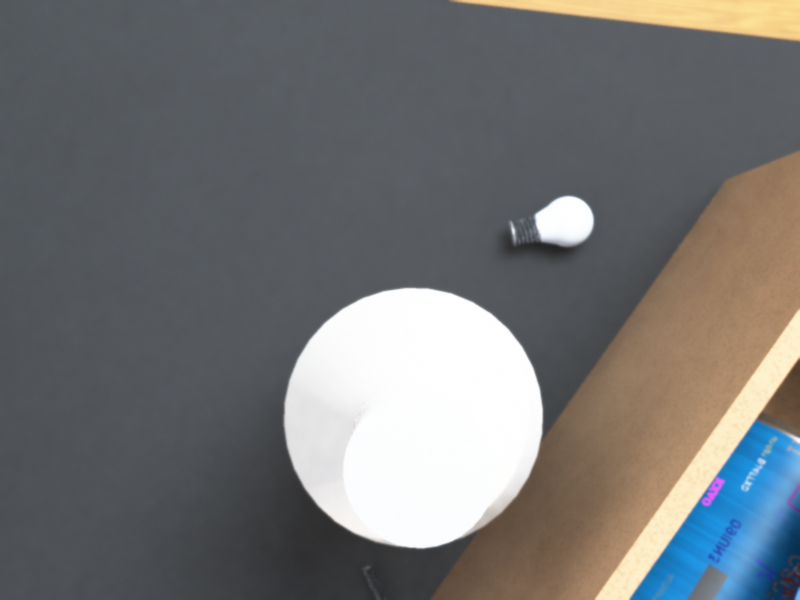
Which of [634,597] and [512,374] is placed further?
[634,597]

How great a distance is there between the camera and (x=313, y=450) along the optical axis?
326mm

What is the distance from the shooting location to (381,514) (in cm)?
23.2

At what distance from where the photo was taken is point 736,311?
14.60 inches

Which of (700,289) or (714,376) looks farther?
(700,289)

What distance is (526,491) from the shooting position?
491 millimetres

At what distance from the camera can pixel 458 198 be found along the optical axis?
21.03 inches

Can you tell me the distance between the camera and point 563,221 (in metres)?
0.513

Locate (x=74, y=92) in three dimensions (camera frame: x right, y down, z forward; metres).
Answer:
(-0.147, -0.094, 0.535)

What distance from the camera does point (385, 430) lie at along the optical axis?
233mm

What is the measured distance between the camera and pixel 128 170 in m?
0.534

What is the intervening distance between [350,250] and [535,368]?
3.91 inches

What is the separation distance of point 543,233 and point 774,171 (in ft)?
0.346

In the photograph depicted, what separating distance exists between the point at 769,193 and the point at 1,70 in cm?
33.8

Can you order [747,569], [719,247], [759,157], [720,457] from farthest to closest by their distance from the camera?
1. [759,157]
2. [719,247]
3. [747,569]
4. [720,457]

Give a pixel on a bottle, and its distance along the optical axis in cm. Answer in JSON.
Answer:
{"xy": [415, 435], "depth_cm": 23.3}

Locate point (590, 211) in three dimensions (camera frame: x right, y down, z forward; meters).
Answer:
(0.084, -0.039, 0.520)

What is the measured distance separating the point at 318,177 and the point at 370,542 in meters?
0.167
